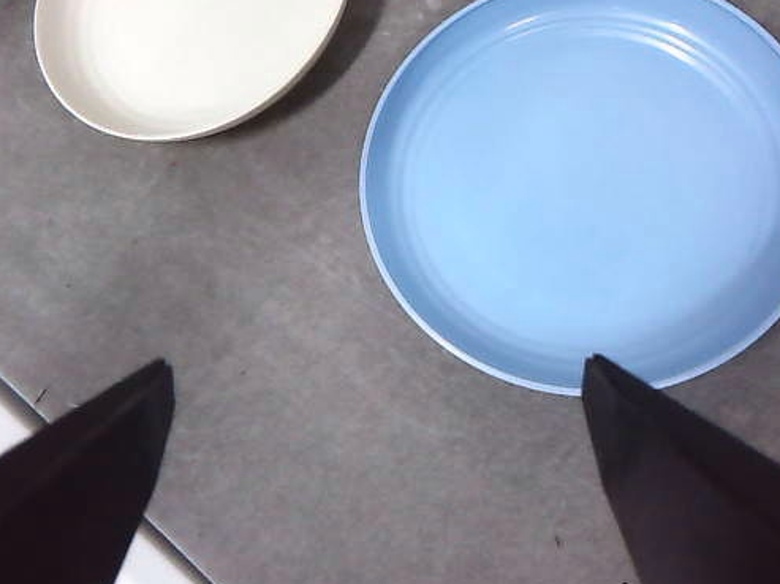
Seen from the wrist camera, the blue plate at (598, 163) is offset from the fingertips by 103 millimetres right.
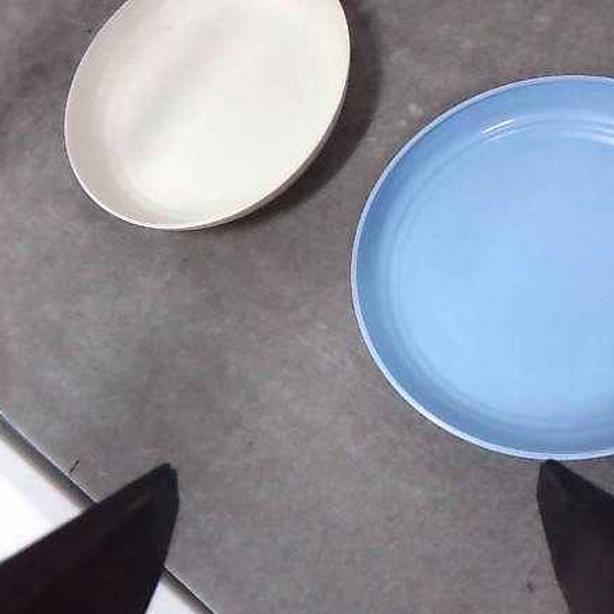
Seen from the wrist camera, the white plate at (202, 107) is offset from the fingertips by 105 millimetres left.
